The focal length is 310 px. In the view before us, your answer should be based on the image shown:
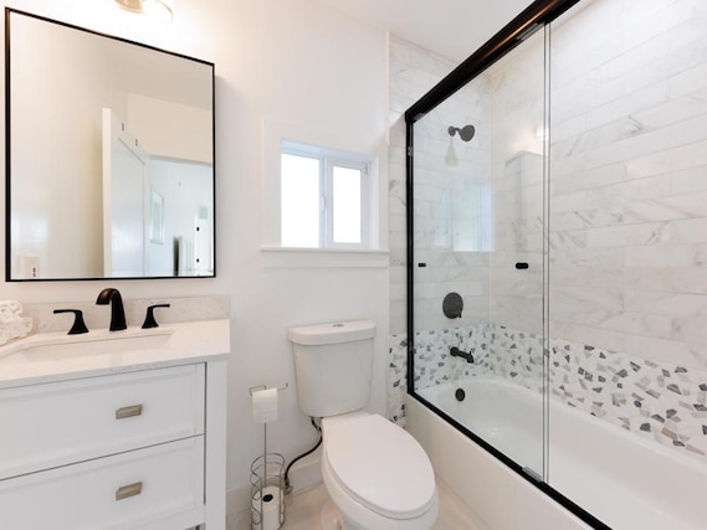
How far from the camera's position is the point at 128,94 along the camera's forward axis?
1240 millimetres

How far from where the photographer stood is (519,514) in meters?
1.10

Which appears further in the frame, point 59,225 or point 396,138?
point 396,138

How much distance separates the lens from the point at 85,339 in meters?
1.10

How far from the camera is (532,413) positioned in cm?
146

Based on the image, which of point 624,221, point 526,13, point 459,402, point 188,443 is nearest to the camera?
point 188,443

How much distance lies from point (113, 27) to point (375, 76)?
1145mm

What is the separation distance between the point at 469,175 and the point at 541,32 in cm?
71

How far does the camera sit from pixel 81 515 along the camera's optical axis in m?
0.77

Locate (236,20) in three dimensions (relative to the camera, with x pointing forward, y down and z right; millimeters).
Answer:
(1399, -1089, -511)

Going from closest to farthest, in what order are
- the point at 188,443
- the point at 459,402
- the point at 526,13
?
the point at 188,443 < the point at 526,13 < the point at 459,402

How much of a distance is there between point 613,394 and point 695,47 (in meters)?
1.48

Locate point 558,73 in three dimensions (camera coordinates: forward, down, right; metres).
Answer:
(1.58, -1.03, 1.11)

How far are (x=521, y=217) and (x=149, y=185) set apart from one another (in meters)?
1.77

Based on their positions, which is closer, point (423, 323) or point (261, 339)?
point (261, 339)

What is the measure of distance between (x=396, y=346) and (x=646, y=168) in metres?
1.45

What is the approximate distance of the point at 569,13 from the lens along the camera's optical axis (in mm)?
1496

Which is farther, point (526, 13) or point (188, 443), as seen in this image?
point (526, 13)

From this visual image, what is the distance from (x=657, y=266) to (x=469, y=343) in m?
0.94

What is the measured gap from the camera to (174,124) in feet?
4.24

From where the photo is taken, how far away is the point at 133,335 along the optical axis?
3.78 ft

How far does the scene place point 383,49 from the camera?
1704mm

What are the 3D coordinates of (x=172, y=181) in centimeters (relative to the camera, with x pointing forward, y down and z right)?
(128, -34, -72)
